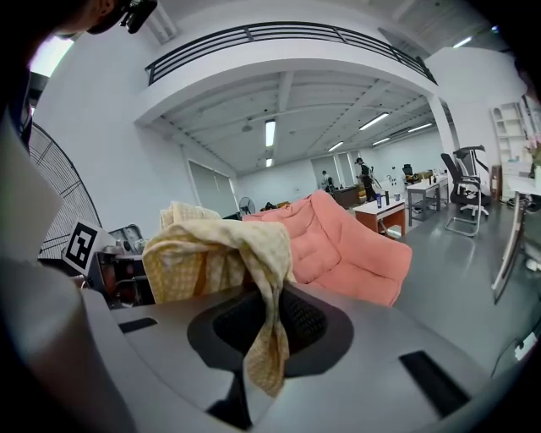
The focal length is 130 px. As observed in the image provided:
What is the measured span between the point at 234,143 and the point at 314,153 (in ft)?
11.255

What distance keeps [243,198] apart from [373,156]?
6.220 m

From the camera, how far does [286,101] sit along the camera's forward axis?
5.807 feet

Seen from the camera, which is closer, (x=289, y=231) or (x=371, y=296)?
(x=371, y=296)

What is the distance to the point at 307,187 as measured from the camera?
17.296 ft

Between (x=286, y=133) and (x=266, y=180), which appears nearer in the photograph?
(x=286, y=133)

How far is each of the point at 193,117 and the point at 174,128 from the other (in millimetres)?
387

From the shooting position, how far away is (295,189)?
5.265 metres

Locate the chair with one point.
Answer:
(339, 241)

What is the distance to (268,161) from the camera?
475.2 centimetres

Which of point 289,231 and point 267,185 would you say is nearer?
point 289,231

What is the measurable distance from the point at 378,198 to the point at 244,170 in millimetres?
5003

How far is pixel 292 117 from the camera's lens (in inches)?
102.15

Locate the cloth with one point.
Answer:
(270,294)

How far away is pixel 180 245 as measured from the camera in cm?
8.9

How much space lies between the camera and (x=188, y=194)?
78.60 inches

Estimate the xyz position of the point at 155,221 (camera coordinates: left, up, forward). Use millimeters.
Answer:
(1372, -44, 1188)

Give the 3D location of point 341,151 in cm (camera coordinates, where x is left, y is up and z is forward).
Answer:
(-311.5, 296.1, 497.1)

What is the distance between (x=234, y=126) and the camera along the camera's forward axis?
2.380 metres
